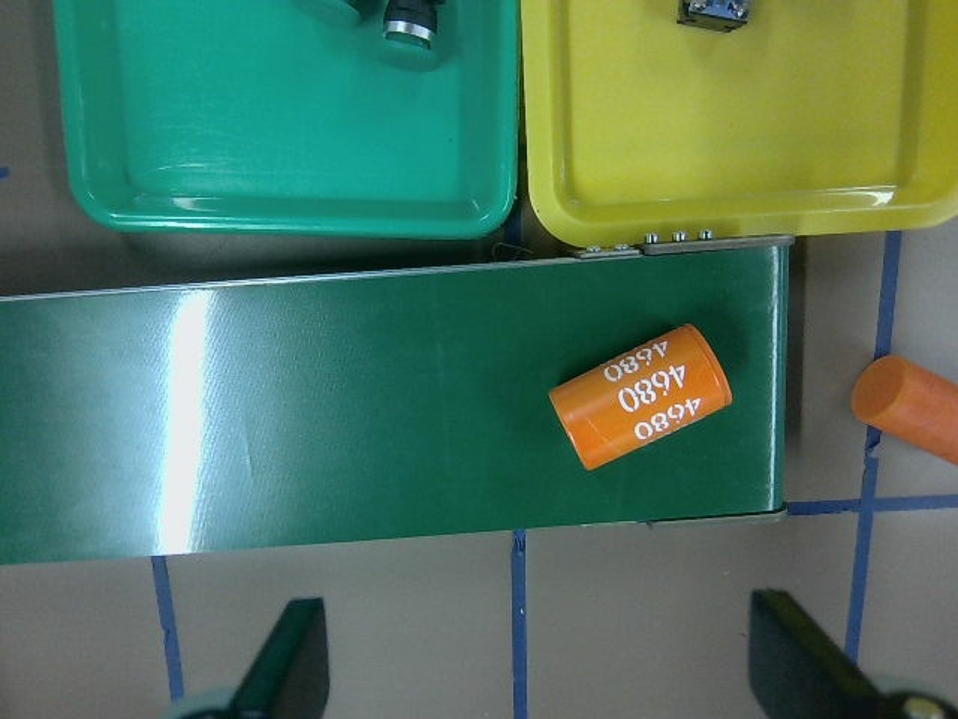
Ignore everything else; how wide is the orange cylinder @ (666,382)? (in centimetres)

4.7 cm

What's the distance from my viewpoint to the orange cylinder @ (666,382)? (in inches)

About 13.8 in from the camera.

